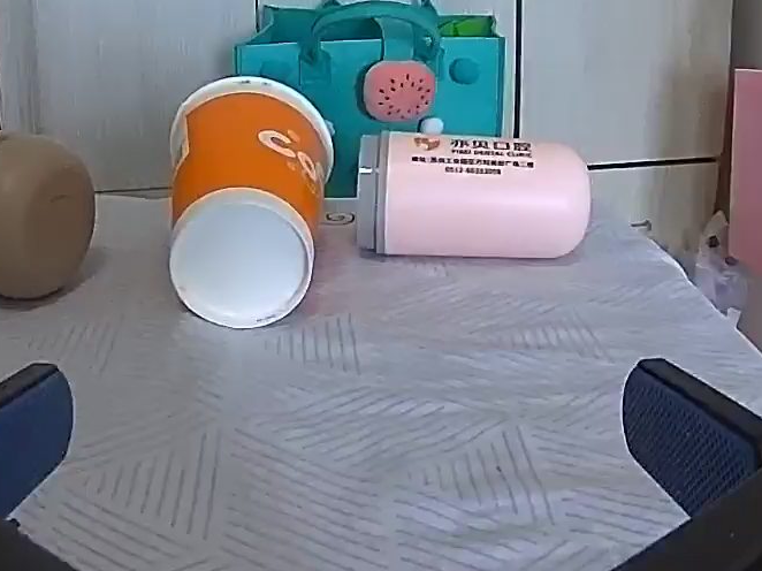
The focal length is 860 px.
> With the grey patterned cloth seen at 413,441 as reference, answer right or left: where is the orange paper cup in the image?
left
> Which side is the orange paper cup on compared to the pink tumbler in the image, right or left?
left
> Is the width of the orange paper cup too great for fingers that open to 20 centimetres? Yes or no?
no
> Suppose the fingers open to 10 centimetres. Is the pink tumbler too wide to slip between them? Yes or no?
no
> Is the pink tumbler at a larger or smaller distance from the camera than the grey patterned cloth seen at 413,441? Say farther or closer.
farther
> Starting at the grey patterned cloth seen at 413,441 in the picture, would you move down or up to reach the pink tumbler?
up
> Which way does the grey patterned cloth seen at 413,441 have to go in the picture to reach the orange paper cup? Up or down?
up
